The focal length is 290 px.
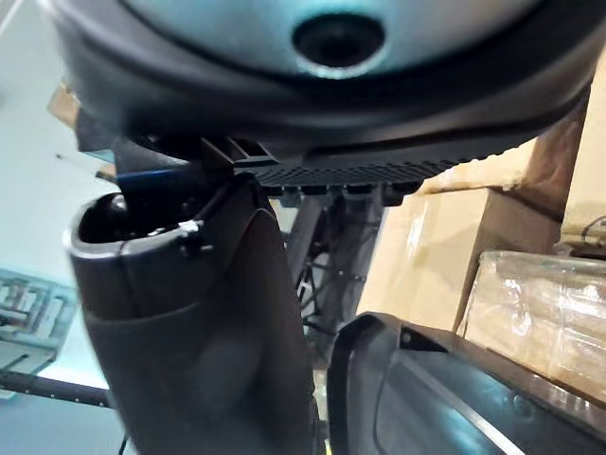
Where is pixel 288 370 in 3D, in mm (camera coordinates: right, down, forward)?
(-6, 38, 79)

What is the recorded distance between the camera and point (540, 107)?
0.165 feet

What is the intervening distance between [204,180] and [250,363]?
0.042 m

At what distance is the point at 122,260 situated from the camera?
0.048m

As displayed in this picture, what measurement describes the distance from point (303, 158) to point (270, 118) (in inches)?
0.64

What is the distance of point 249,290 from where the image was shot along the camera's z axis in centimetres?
6.4

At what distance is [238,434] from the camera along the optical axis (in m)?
0.069

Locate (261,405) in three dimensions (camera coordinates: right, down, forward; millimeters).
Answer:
(-12, 43, 71)

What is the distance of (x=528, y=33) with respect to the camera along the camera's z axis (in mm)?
42

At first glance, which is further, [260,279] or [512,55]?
[260,279]

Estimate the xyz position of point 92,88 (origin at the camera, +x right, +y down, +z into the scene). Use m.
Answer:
(-0.040, -0.026, 0.051)

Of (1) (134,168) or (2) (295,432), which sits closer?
(1) (134,168)

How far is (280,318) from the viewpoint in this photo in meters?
0.075

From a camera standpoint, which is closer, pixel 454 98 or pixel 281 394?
pixel 454 98

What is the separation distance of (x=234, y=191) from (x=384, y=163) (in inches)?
1.48

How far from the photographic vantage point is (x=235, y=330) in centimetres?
6.1

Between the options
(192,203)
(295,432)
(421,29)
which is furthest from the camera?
(295,432)

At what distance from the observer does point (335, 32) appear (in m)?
0.042

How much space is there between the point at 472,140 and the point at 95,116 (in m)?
0.076

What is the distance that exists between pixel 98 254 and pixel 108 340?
0.016 m

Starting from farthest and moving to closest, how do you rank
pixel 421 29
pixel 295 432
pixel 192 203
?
pixel 295 432, pixel 192 203, pixel 421 29

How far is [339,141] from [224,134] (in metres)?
0.023

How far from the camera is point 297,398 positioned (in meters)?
0.084
